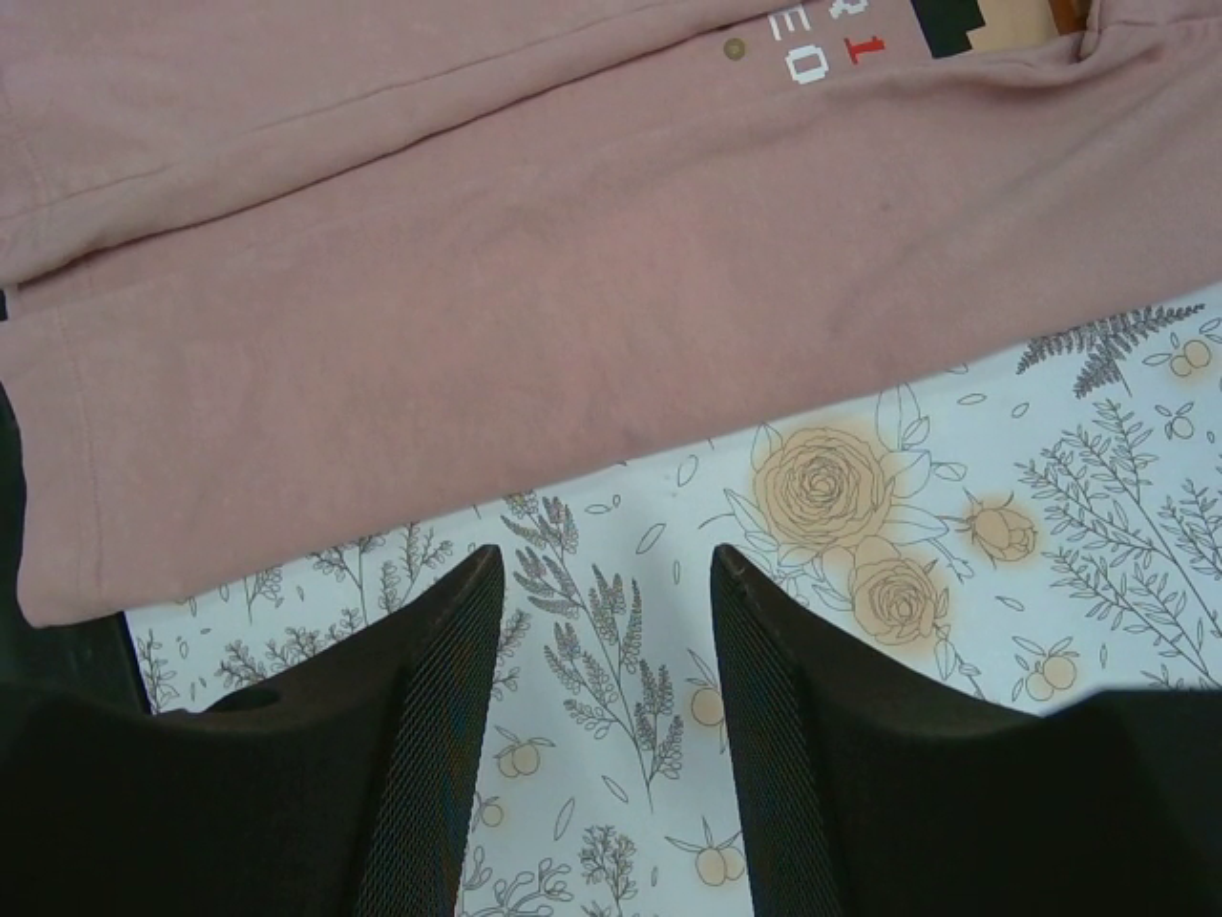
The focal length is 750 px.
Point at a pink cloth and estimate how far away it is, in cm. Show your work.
Location: (694, 243)
Endpoints: (555, 82), (664, 447)
Apparent size = √((664 - 555)² + (447 - 82)²) = 381 px
Actual size ≈ 13.4 cm
Depth = focal length × actual size / apparent size = 750 × 13.4 / 381 = 26.4 cm
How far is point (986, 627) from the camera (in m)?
0.23
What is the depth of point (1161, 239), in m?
0.23
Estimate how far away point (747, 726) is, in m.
0.11
